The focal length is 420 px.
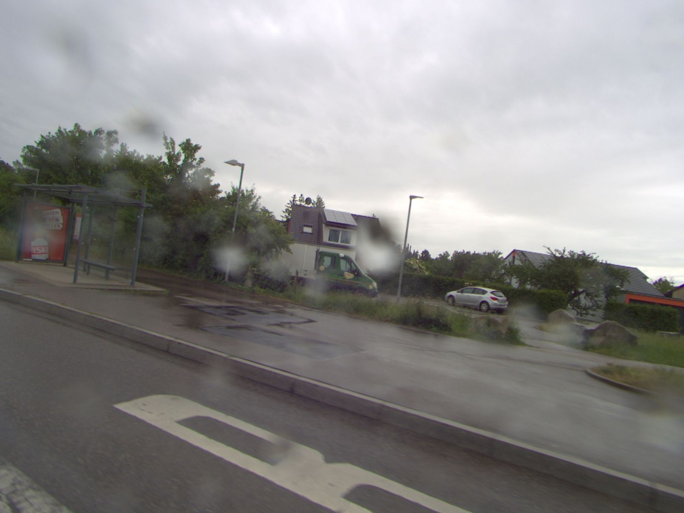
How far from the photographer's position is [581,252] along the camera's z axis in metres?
31.4

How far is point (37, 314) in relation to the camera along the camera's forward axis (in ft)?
23.3

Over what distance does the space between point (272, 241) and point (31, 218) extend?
989cm

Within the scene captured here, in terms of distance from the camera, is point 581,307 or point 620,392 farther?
point 581,307

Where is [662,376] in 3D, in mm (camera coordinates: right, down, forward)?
(4988, 1799, 6627)

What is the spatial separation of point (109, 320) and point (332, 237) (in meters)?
34.7

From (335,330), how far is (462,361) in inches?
110

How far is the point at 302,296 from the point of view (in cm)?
1384

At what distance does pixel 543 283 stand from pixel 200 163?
2552 cm

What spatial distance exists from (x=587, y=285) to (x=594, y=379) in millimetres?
27527

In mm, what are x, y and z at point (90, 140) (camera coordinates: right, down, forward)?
(-18512, -8203, 30875)

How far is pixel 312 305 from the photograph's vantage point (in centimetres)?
1307

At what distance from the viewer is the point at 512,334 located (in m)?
11.1

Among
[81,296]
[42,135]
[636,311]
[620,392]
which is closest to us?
[620,392]

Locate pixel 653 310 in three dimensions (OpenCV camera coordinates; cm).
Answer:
(2032, 340, 2795)

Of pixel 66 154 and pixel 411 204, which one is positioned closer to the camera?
pixel 411 204

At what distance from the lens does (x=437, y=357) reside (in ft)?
23.1

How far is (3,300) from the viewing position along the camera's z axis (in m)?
7.87

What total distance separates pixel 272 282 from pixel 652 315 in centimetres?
2606

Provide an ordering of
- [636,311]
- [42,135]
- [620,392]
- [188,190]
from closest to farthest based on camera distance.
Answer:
[620,392]
[188,190]
[636,311]
[42,135]

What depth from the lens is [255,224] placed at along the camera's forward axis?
18055 millimetres

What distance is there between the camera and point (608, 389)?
19.9 ft

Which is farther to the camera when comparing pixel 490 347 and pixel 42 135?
pixel 42 135
